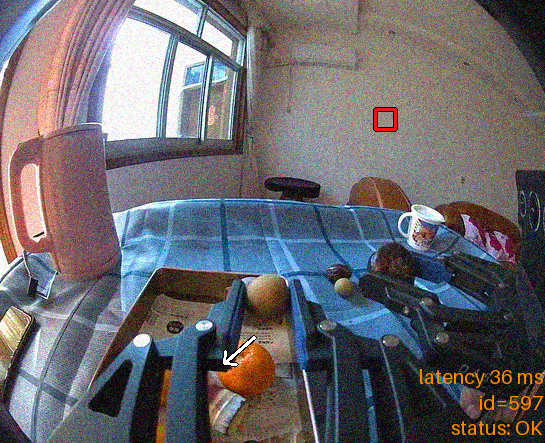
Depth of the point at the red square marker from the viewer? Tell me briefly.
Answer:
Estimated at 192 centimetres.
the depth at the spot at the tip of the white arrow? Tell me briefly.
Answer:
Around 7 centimetres.
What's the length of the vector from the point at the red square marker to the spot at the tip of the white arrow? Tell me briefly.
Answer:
Roughly 273 centimetres.
